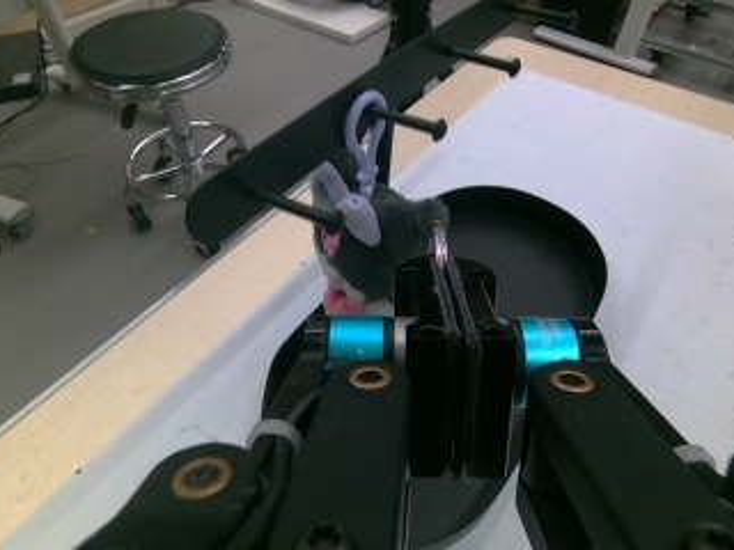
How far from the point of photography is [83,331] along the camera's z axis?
45.15 inches

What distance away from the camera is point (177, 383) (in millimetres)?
334

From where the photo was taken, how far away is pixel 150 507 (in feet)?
0.174

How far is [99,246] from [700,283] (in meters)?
1.324

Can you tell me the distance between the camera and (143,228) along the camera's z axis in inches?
51.97

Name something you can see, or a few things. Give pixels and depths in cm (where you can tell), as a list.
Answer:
- grey plush toy (363,239): 23.2 cm
- small metal ring (439,237)
- black rack (285,175): 19.0 cm
- black oval tray (576,246): 39.2 cm

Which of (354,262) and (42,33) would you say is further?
(42,33)

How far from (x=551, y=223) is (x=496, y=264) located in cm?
6.1

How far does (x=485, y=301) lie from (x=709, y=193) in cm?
46.9

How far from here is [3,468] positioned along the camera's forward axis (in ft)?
1.044

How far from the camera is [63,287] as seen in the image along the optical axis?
122.0 cm

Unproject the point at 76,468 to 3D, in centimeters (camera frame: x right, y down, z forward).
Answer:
(-17.9, 12.0, 31.6)

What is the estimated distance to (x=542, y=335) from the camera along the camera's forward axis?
0.083 meters

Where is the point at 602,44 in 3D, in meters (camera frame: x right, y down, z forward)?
(0.922, -0.903, 1.892)

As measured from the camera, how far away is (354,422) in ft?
0.206

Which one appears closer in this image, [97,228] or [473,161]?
[473,161]

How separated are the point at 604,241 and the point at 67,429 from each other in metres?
0.422

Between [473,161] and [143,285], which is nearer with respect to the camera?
[473,161]
